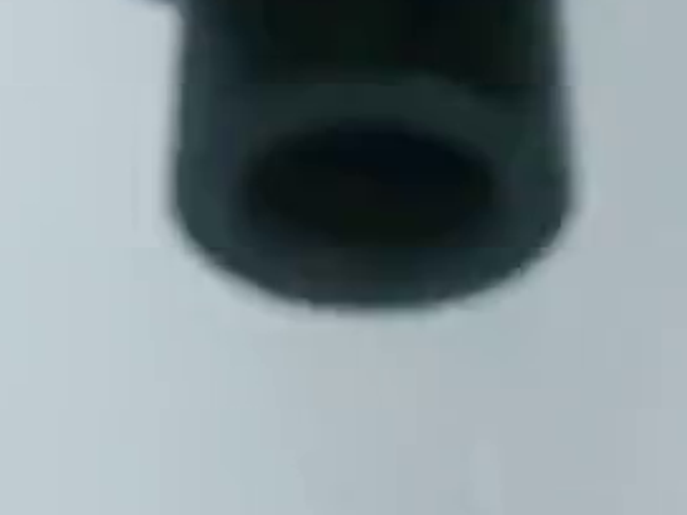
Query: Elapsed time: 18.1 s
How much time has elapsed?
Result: 18.1 s
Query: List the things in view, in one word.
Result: Cylinder
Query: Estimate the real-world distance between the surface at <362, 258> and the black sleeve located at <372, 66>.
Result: 20 mm
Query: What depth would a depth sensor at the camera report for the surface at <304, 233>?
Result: 93 mm
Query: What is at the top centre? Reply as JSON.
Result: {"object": "dark hollow cylinder"}
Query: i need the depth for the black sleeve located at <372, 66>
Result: 79 mm
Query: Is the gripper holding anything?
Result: No gripper fingers or held object can be clearly seen.
